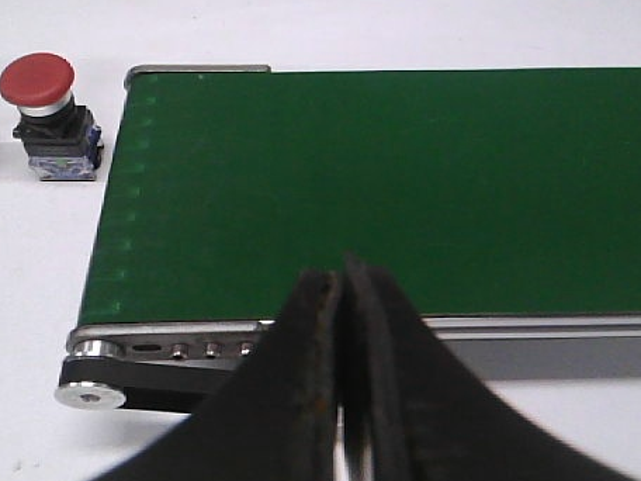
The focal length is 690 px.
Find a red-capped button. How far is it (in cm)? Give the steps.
Location: (35, 80)
Edge pixels: (0, 79), (73, 79)
Span in pixels = 73 - 0 = 73 px
Real span ≈ 3.7 cm
Depth = focal length · real span / span in pixels = 690 · 3.7 / 73 = 35.0 cm
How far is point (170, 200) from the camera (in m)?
0.329
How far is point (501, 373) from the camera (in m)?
0.351
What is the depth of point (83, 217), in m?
0.403
